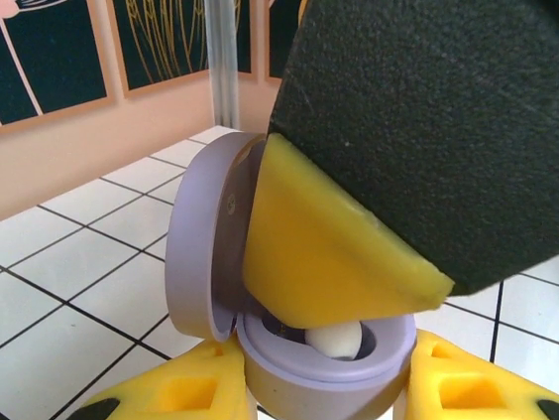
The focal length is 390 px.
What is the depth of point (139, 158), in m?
0.702
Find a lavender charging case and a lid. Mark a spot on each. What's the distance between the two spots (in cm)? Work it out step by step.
Lavender charging case: pixel (318, 393), depth ≈ 7.0 cm
Lid: pixel (205, 291), depth ≈ 6.5 cm
Difference across the image ≈ 2.7 cm
Depth difference = 7.0 − 6.5 = 0.5 cm
Straight-line distance = √(difference across the image² + depth difference²) = √(2.7² + 0.5²) = 2.7 cm
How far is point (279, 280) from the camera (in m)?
0.068
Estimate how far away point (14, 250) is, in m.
0.457
